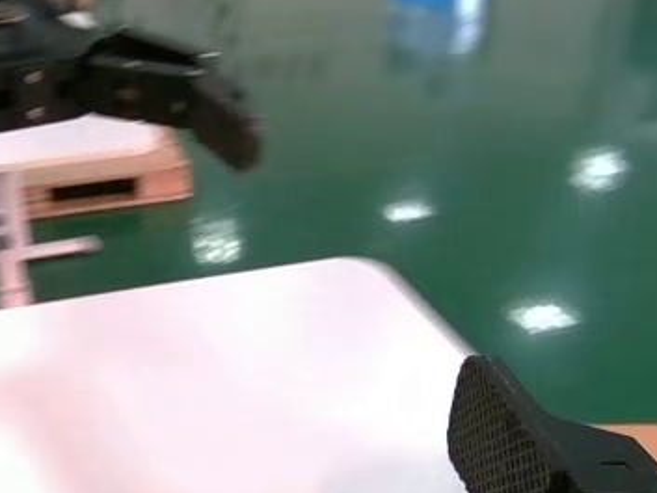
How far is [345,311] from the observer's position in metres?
0.909

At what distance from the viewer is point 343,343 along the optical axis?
85.1 centimetres

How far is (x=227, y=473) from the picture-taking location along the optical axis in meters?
0.651

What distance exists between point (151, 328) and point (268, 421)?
7.27 inches

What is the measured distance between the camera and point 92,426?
675mm

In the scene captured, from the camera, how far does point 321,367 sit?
0.808 m

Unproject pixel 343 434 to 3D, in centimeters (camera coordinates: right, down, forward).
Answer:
(1.2, 16.5, 71.7)

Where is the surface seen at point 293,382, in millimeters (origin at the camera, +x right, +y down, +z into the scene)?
(-35, 130, 776)

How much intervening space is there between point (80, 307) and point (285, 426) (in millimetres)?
279

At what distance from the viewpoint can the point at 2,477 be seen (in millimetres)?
601

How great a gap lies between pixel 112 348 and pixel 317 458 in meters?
0.242

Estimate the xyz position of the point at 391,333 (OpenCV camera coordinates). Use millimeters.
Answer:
(62, 93, 877)

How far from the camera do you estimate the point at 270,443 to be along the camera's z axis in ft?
2.269

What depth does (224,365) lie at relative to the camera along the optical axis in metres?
0.787

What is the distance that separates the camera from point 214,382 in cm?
75.9
